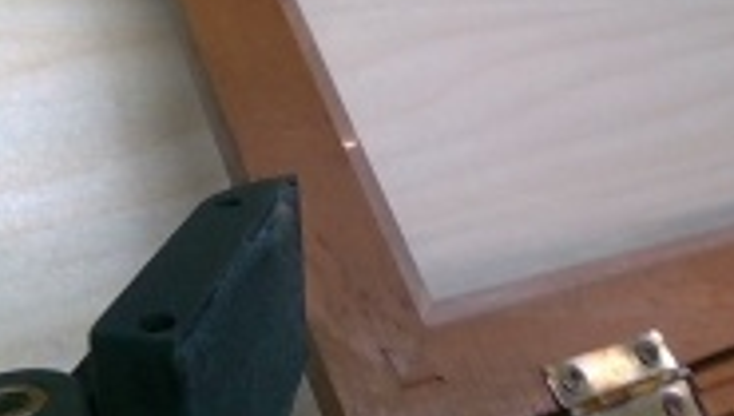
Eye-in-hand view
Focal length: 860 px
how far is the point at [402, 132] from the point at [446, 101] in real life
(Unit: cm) Approx. 1.5 cm
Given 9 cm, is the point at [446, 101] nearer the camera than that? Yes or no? No
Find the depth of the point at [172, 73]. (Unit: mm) Approx. 180 mm
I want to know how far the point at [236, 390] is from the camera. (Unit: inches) Approx. 3.2 in
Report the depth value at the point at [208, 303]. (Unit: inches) Approx. 3.0 in
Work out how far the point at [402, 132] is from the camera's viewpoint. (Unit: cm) Approx. 19.4 cm
